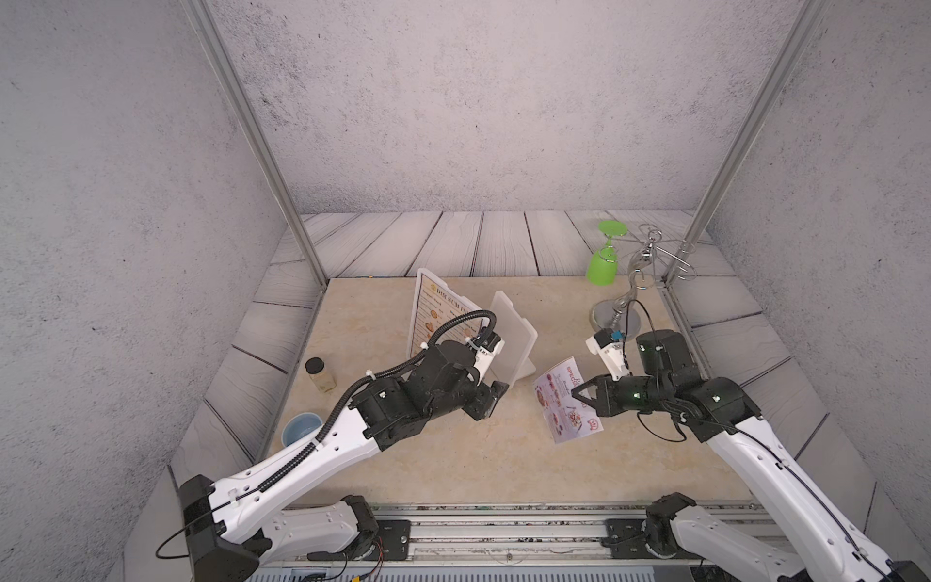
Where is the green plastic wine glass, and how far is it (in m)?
(602, 265), 1.024 m
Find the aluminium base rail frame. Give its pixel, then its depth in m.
(484, 541), 0.758 m
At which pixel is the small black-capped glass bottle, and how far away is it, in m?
(314, 366), 0.910 m
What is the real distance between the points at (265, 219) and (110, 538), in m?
0.706
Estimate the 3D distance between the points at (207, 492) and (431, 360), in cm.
28.9
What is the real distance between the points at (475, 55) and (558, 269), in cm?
68.6
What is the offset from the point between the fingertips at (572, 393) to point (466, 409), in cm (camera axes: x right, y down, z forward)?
-20.3, 0.6, -8.7
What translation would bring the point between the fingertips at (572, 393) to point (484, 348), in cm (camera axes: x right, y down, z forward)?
-17.3, -10.0, -11.8
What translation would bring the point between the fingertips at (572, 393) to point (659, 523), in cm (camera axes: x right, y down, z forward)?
14.2, 21.8, -5.5
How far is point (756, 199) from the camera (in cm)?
88.9
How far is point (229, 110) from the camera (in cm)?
82.2
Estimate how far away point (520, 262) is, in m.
1.223
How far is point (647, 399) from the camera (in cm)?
59.0
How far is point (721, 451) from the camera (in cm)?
47.5
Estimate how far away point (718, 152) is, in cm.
94.0
